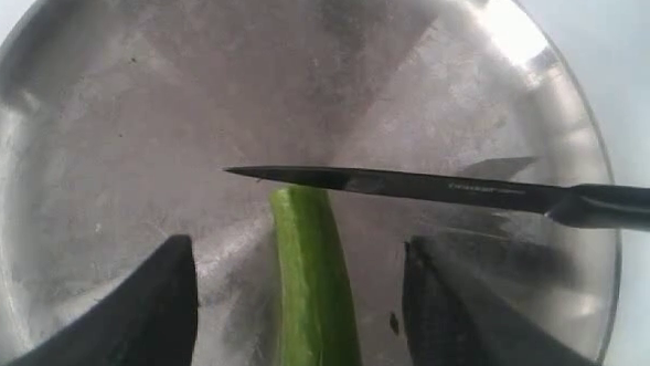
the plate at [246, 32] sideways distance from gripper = left by 0.9 in
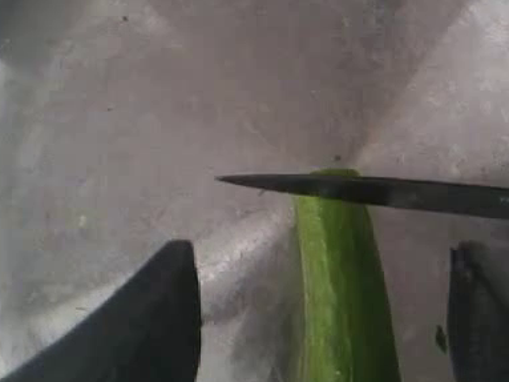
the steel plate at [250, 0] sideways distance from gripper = left by 1.0 in
